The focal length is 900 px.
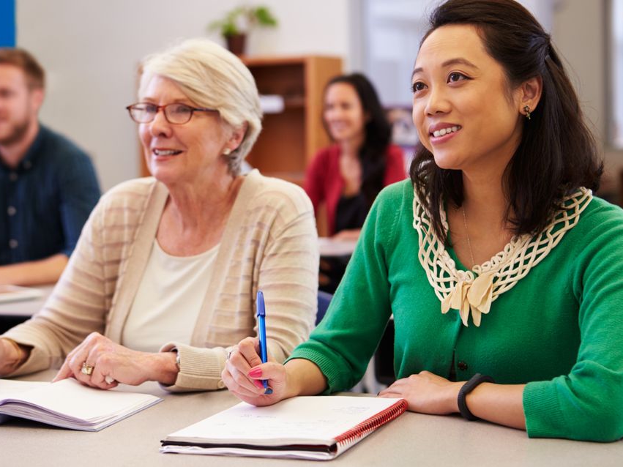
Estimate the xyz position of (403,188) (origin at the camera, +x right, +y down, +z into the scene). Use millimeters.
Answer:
(185, -90, 1818)

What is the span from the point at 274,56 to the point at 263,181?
14.3ft

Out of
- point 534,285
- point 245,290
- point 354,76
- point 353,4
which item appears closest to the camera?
point 534,285

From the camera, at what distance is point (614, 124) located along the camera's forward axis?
701 cm

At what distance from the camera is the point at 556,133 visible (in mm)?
1621

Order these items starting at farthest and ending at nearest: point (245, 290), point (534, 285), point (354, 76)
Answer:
point (354, 76), point (245, 290), point (534, 285)

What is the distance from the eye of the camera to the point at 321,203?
209 inches

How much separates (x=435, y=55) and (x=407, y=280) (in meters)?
0.41

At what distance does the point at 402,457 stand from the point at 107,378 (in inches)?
26.0

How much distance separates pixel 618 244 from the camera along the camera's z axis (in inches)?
58.4

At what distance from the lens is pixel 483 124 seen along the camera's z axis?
5.16 ft

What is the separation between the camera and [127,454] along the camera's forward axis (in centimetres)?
136

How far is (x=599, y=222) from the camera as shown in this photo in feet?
5.04

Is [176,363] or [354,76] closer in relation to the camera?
[176,363]

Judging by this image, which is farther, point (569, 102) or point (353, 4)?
point (353, 4)

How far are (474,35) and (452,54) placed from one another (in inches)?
2.1

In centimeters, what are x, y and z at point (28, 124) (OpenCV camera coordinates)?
(-115, -45, 366)

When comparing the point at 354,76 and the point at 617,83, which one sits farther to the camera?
the point at 617,83

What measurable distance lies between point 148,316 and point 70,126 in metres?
5.18

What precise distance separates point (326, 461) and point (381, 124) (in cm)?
391

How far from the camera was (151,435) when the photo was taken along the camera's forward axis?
57.5 inches

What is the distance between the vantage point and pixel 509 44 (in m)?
1.57

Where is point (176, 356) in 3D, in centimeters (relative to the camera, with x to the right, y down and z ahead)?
(-26, 24, 177)
